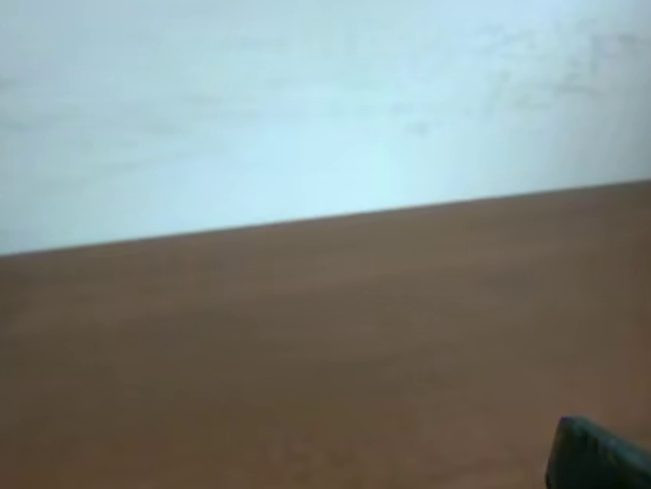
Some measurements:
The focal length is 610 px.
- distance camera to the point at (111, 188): 59.7 centimetres
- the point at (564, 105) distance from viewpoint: 76.8 centimetres
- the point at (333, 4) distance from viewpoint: 60.6 centimetres
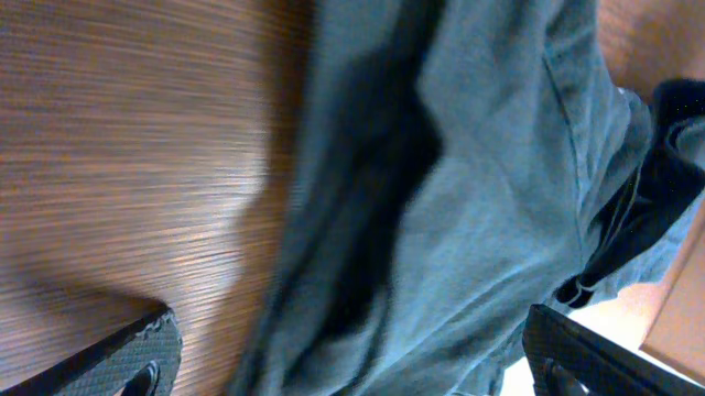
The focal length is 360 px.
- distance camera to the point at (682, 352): 76.7 centimetres
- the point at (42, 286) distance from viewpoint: 7.7 centimetres
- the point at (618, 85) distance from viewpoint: 23.0 centimetres
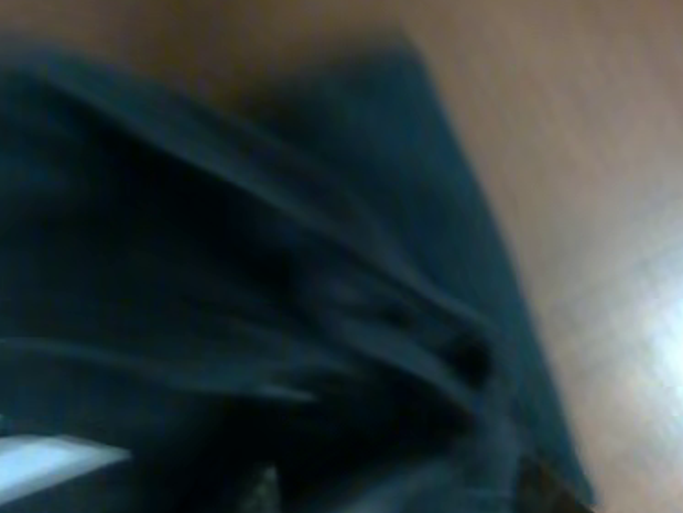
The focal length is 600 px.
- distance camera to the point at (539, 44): 22.9 centimetres
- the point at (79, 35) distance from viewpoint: 23.6 centimetres
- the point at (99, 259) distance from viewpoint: 23.1 centimetres
